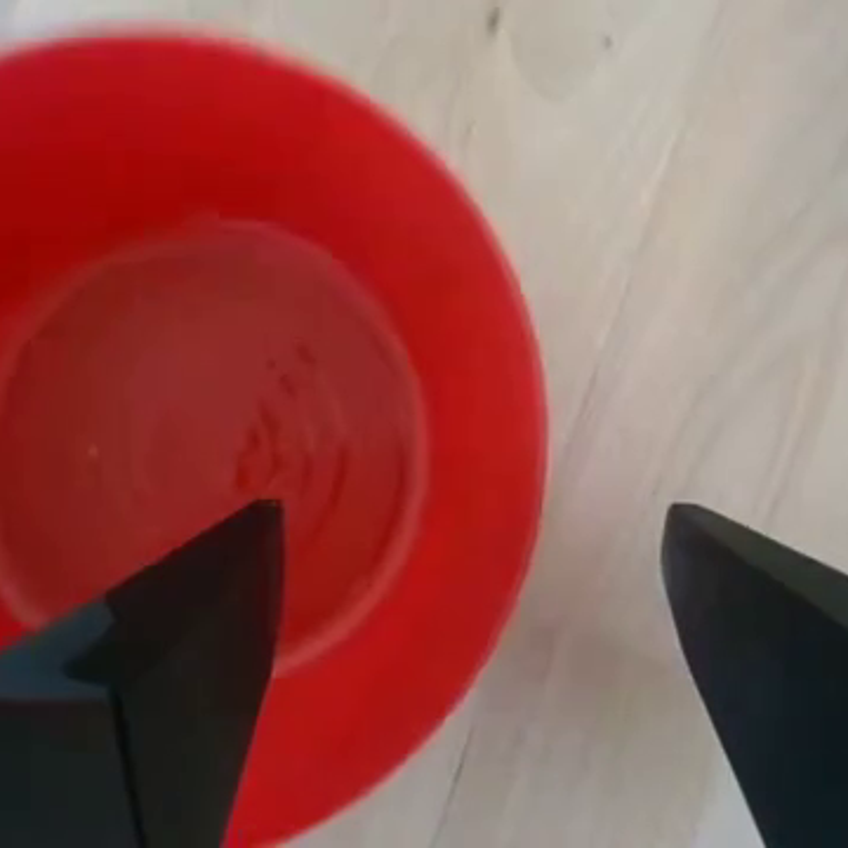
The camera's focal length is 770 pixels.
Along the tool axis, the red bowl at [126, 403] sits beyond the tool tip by 2.7 in.
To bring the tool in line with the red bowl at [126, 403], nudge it left.
